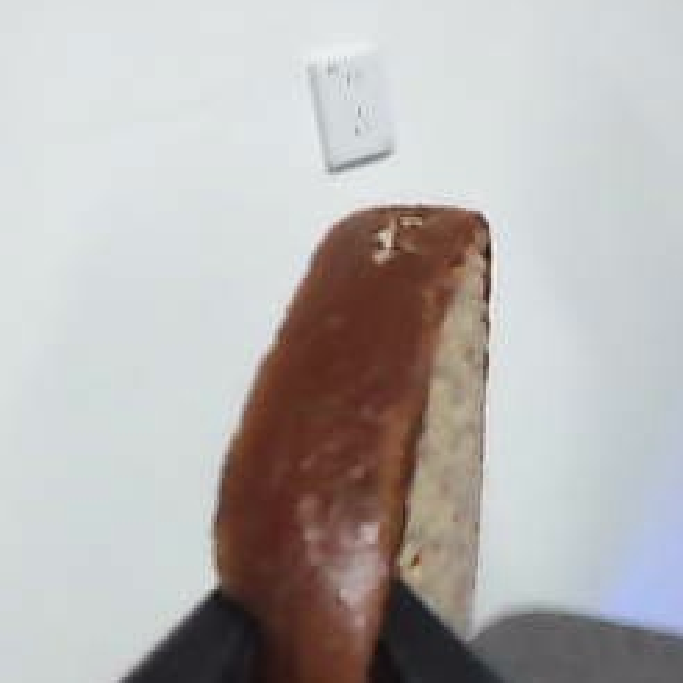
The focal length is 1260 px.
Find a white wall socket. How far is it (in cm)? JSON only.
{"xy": [351, 106], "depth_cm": 103.8}
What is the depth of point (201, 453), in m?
0.943
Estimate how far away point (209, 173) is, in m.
0.934
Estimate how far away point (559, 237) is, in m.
1.275
